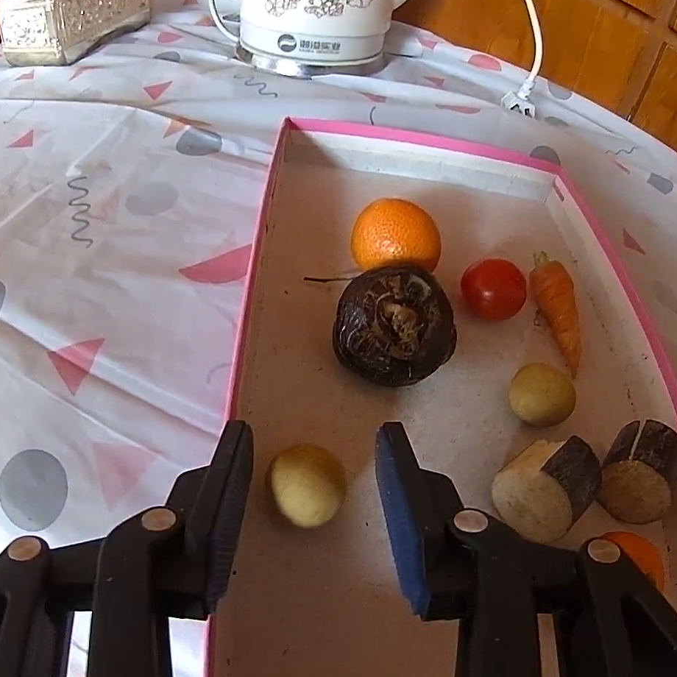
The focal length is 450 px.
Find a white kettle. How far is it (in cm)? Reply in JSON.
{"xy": [316, 1], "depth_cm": 31.3}
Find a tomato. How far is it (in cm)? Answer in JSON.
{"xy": [494, 288], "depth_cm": 18.3}
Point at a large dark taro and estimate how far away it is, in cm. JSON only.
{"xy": [394, 327], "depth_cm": 15.4}
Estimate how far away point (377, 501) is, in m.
0.141
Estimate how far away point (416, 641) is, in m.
0.111
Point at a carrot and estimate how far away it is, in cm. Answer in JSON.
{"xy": [558, 312], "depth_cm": 19.2}
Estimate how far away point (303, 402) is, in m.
0.161
